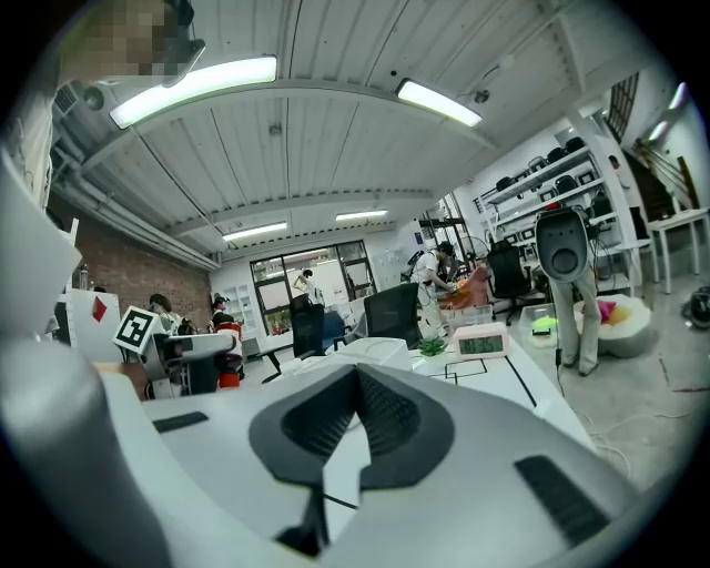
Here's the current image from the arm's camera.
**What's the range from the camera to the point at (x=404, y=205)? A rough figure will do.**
3.8 m

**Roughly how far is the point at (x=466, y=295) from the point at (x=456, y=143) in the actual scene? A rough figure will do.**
2.5 m

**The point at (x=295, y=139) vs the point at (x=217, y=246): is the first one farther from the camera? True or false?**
False

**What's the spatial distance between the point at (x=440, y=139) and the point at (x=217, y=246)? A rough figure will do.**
4.9 m

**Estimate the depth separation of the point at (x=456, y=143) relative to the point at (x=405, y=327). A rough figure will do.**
0.6 m

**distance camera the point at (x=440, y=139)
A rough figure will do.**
1.9 m

